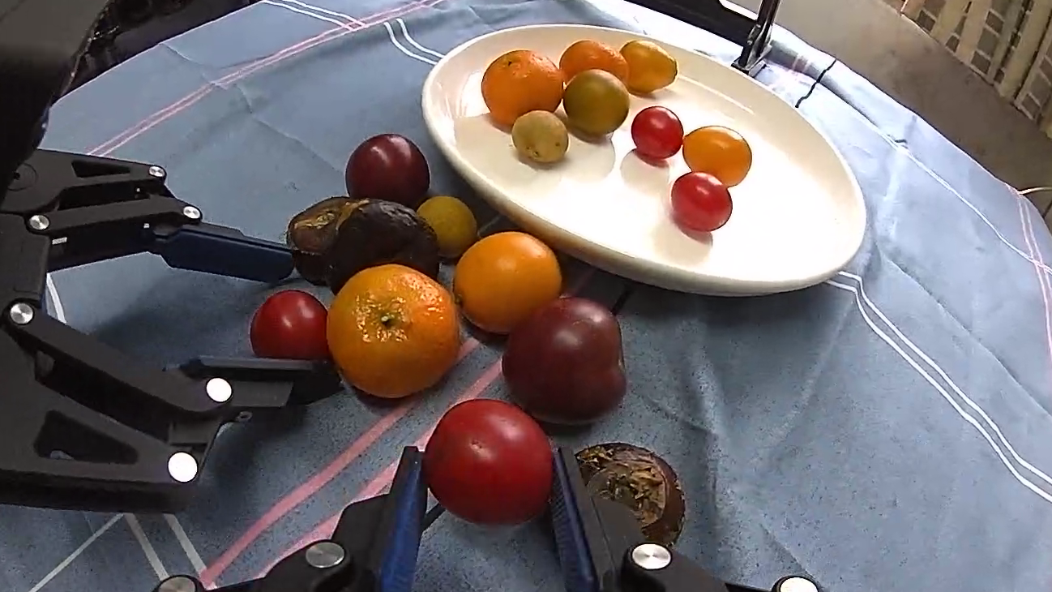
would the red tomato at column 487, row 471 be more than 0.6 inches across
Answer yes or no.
yes
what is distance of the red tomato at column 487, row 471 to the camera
roughly 4.3 inches
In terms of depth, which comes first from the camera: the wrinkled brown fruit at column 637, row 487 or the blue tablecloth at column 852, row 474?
the wrinkled brown fruit
